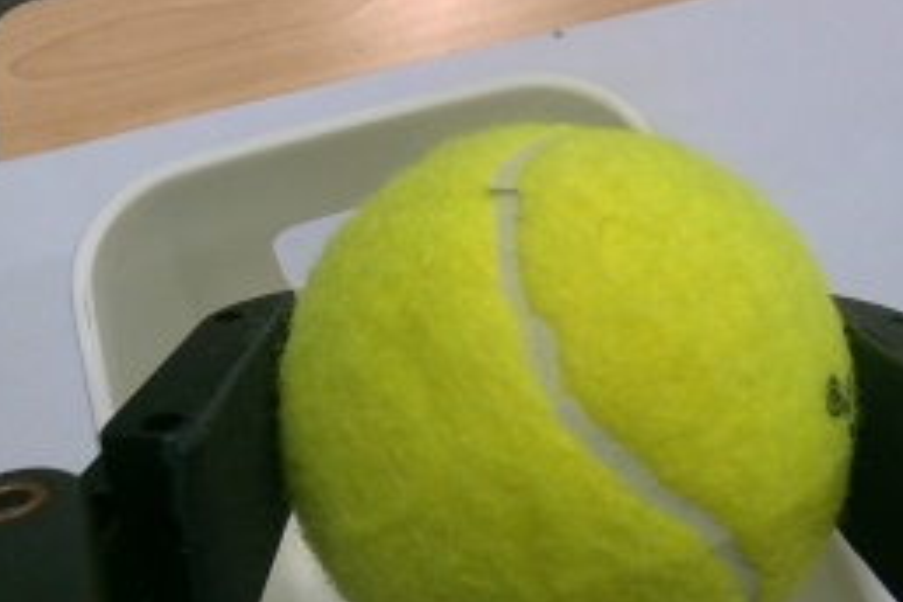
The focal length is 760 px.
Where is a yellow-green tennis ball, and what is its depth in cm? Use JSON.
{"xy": [568, 404], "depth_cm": 7.2}
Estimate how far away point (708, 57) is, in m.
0.27
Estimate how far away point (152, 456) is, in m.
0.07
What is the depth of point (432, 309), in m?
0.08
